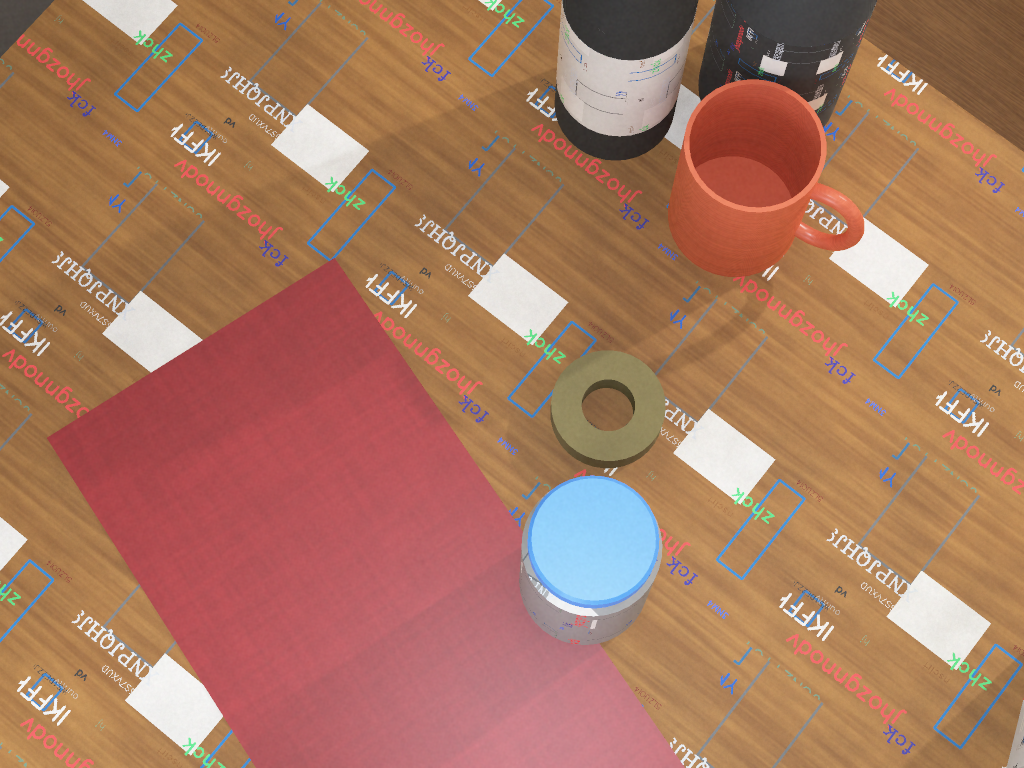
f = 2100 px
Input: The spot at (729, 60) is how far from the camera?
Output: 1.23 m
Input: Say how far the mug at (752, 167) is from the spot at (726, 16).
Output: 0.14 m
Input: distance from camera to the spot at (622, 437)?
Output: 1.25 m
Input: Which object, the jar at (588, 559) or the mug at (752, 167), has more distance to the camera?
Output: The mug
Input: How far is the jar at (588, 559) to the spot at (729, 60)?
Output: 0.32 m
